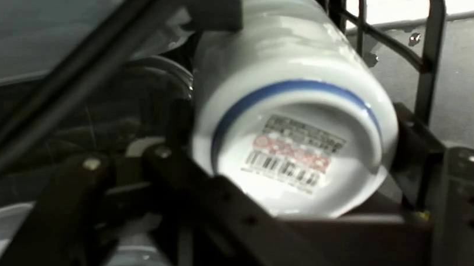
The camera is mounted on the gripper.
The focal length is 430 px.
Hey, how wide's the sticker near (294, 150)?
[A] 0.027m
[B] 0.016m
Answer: [A] 0.027m
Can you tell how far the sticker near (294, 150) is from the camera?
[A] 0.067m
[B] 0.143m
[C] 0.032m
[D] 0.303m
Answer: [B] 0.143m
